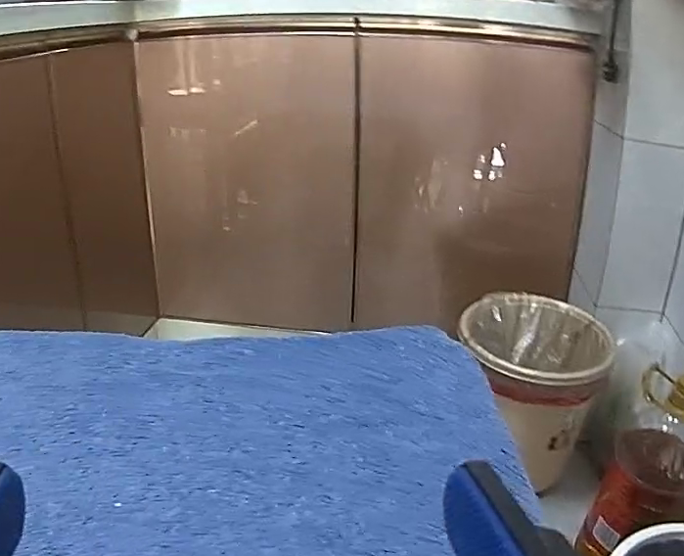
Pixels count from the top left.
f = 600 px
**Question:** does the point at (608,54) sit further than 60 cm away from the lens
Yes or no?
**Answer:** Yes.

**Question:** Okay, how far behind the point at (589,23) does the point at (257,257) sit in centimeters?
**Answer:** 29.6 cm.

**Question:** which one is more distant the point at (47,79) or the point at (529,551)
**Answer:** The point at (47,79).

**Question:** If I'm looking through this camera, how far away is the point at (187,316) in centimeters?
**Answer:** 136.2 cm.

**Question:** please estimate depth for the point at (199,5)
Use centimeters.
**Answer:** 106.9 cm.

